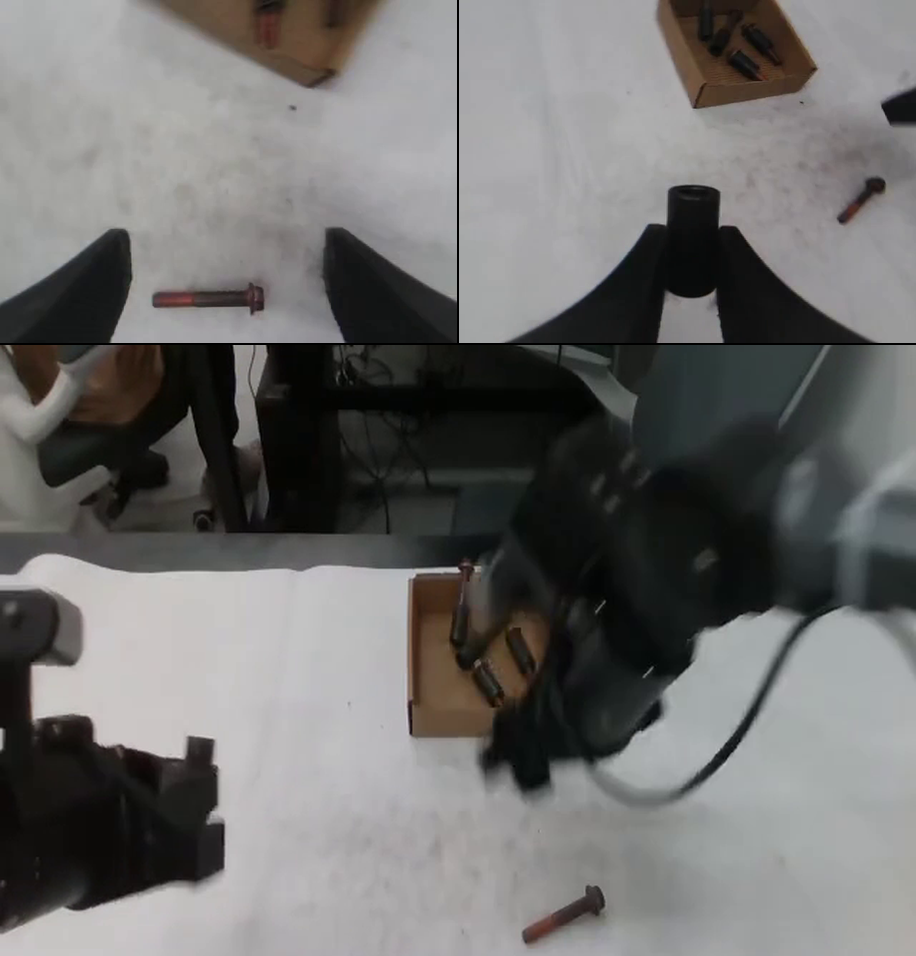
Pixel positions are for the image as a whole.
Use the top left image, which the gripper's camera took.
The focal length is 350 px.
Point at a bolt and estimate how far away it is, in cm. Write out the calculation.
Pixel: (208, 297)
Edges: (152, 298), (263, 298)
Size in the image = 263 − 152 = 111 px
Physical size ≈ 7.7 cm
Depth = focal length × physical size ÷ size in the image = 350 × 7.7 ÷ 111 = 24.3 cm
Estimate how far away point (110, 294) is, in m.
0.099
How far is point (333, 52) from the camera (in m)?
0.222
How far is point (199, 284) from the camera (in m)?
0.248
